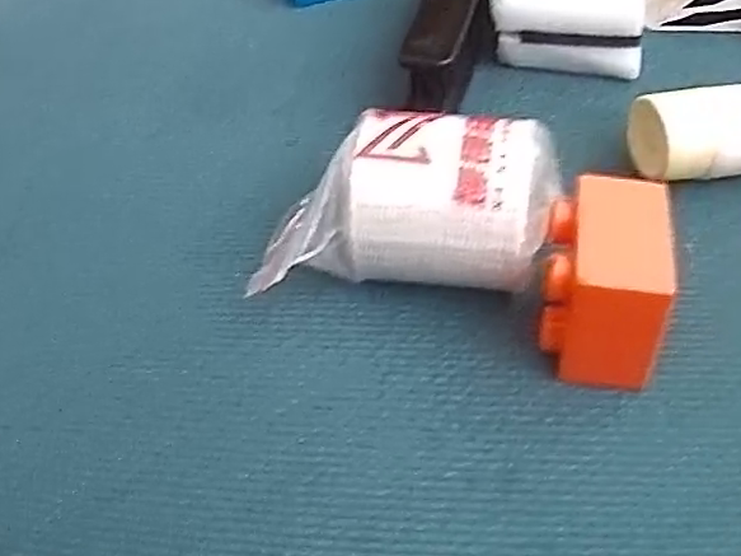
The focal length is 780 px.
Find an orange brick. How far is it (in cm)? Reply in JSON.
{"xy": [614, 281], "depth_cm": 13.7}
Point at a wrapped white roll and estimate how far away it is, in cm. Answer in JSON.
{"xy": [435, 199], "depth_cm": 15.2}
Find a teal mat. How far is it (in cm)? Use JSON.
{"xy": [346, 505], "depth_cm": 14.7}
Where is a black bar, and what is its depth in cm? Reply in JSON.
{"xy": [449, 15], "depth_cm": 20.5}
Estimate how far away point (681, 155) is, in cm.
18.0
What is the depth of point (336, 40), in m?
0.248
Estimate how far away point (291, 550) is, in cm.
14.2
